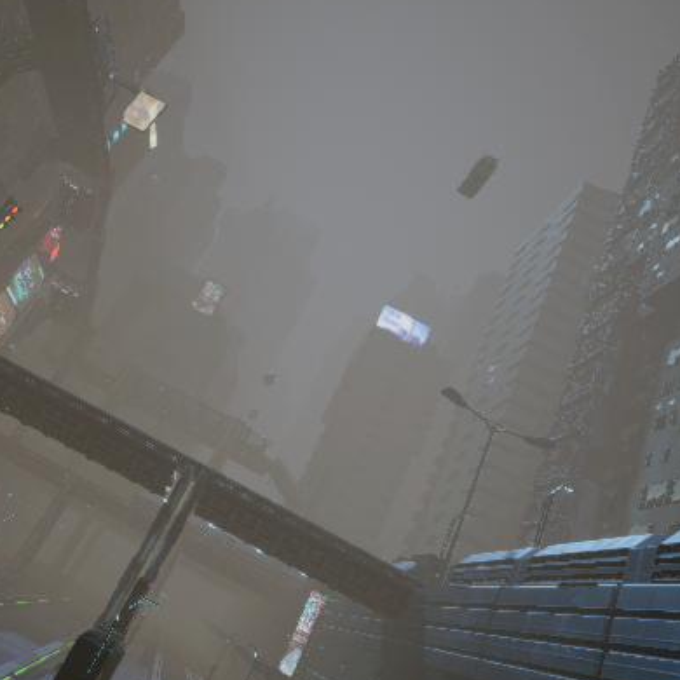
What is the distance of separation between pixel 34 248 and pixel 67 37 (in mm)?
37180

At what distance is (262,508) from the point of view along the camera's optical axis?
27.7 m

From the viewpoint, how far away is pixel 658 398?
45.0 m

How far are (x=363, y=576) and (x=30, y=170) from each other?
5060 cm

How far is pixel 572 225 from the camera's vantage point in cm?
8609

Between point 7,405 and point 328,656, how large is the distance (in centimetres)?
2560

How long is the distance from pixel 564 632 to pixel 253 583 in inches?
1860

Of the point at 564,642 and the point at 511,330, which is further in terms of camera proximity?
the point at 511,330

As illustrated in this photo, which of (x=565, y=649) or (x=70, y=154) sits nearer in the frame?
(x=565, y=649)

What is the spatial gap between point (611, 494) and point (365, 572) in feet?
78.6

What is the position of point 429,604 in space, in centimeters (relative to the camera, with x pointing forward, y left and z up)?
(2627, -417, -1274)

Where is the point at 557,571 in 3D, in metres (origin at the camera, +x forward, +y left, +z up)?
(19.94, -7.46, -8.20)

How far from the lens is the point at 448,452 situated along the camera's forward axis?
79.3 metres

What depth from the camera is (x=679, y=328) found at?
48.0m

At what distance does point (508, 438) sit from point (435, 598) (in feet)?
147

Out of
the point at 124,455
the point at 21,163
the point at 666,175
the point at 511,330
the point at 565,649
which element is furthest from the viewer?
the point at 511,330

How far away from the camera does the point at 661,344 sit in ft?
160

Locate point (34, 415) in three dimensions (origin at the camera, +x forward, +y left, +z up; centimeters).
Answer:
(2668, 1582, -395)

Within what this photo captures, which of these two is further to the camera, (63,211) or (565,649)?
(63,211)

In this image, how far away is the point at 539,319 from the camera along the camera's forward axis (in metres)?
76.8

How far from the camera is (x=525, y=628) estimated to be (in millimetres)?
18859

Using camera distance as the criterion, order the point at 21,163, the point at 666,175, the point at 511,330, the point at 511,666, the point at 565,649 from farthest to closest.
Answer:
1. the point at 511,330
2. the point at 666,175
3. the point at 21,163
4. the point at 511,666
5. the point at 565,649

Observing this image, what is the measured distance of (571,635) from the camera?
16.9 meters
